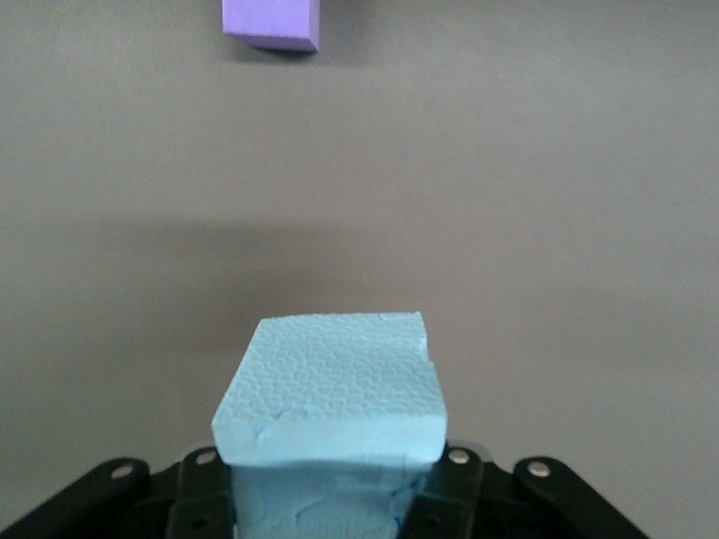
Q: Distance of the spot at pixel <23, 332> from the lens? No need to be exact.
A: 45 cm.
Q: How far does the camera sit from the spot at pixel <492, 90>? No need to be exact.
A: 36 cm.
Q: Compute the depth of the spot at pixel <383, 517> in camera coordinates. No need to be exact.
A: 11 cm.
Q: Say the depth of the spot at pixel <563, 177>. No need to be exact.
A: 38 cm.
